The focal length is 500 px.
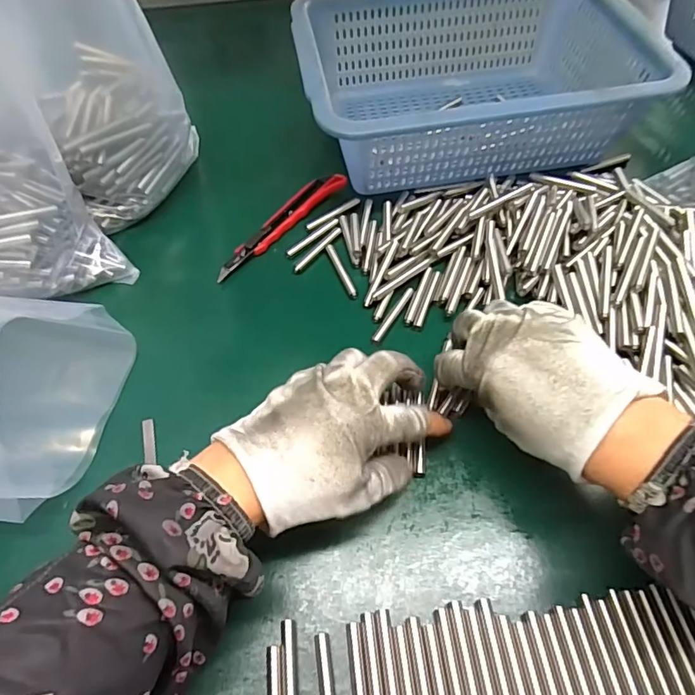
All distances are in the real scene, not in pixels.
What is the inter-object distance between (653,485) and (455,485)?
0.118 meters

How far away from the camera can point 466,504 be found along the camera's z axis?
12.13 inches

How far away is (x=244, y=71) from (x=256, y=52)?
33 millimetres

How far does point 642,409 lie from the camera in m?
0.245

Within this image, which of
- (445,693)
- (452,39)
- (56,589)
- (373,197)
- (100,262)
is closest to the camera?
(56,589)

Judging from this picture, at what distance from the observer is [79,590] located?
200 mm

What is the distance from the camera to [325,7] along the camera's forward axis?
49.8cm

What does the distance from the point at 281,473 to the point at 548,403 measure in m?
0.139

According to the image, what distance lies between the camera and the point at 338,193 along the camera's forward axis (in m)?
0.467

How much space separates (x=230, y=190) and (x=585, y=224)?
0.613 m

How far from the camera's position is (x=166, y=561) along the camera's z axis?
20.4 centimetres

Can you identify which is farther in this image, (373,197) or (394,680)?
(373,197)

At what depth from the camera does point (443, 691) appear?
0.250 meters

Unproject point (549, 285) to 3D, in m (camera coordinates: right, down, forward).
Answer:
(0.154, -0.047, 0.381)

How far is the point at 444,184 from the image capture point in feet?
1.521

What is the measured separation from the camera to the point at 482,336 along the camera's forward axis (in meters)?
0.293

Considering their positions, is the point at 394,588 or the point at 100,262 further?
the point at 100,262

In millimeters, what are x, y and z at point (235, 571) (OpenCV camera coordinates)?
(-49, 98, 218)

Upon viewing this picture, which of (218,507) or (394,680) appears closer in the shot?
(218,507)

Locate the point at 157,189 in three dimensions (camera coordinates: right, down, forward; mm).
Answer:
(-170, -142, 449)

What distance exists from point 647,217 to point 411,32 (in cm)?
32.7

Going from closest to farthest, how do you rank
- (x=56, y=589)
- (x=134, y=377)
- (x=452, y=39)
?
(x=56, y=589) < (x=134, y=377) < (x=452, y=39)

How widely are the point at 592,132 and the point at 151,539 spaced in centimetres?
46.3
